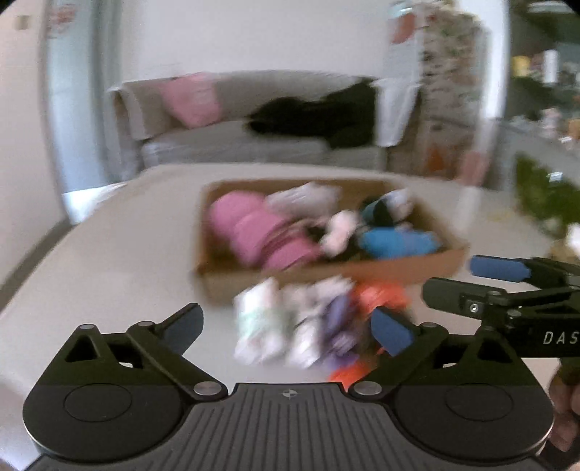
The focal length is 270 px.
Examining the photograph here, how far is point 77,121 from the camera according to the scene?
1480mm

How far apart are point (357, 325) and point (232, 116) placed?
67.32 inches

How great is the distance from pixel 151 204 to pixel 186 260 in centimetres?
20.7

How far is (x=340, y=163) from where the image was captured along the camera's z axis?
1234 millimetres

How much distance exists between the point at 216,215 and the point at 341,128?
111.1 centimetres

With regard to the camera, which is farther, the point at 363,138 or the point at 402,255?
the point at 363,138

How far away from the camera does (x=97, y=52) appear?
123.2 centimetres

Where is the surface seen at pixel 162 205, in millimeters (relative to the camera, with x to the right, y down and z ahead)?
(-236, -76, 461)

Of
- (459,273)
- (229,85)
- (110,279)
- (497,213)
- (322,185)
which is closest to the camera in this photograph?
(110,279)

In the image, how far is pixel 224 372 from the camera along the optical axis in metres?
0.21

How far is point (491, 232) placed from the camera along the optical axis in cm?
43.9

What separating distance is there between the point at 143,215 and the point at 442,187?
2.284 ft

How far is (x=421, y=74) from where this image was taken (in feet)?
3.75

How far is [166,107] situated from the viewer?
1.31 m

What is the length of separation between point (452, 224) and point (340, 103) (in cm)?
104.4

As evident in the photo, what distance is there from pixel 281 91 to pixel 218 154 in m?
0.70

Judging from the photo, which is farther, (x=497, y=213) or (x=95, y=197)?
(x=95, y=197)

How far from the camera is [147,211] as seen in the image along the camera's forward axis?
44.5cm

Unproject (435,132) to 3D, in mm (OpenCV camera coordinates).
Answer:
(859, -677, 1328)

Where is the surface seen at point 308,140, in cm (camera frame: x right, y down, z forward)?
(8.9, -50.6, 122.4)

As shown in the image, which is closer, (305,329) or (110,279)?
(305,329)

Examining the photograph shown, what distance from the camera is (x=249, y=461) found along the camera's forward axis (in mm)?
38

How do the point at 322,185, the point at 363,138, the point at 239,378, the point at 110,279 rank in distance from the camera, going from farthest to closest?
the point at 363,138 → the point at 322,185 → the point at 110,279 → the point at 239,378
